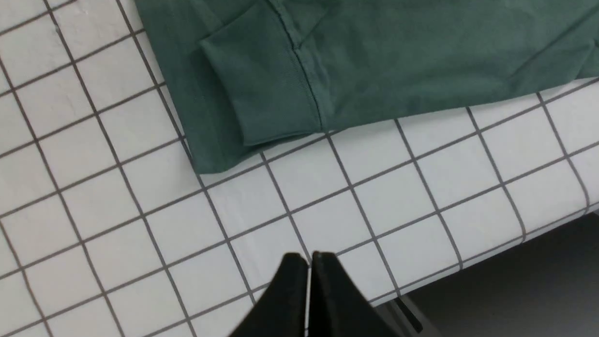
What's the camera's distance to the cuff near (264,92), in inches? 12.0 in
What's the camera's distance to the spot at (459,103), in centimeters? 31.0 cm
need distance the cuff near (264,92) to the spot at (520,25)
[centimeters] 18.5 cm
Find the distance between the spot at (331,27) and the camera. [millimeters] 308 mm
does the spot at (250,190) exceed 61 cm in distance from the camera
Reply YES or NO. NO
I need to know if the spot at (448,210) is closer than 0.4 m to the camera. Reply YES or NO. YES
